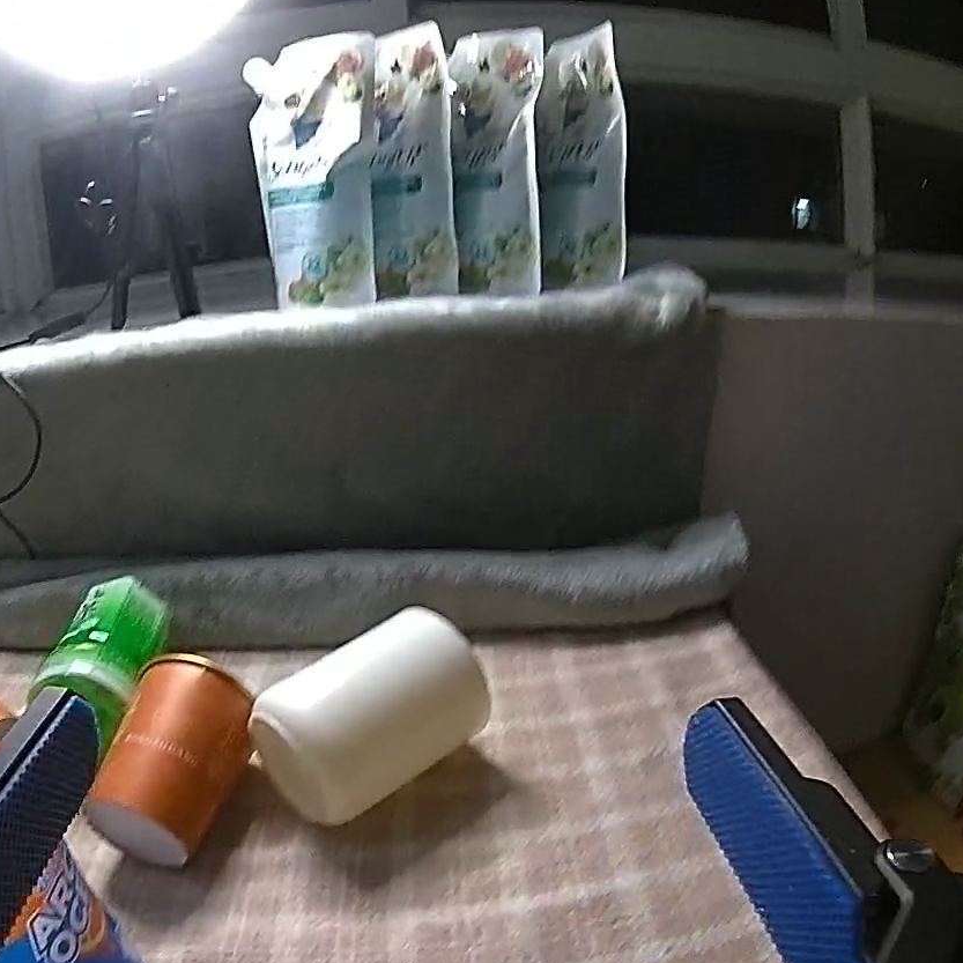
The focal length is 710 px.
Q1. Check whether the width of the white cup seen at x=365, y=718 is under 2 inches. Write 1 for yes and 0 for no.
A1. 0

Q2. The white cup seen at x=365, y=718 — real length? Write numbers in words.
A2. Four inches

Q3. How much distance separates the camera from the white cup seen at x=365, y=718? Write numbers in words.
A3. Eleven inches

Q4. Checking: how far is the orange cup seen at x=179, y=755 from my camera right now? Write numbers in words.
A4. Eleven inches

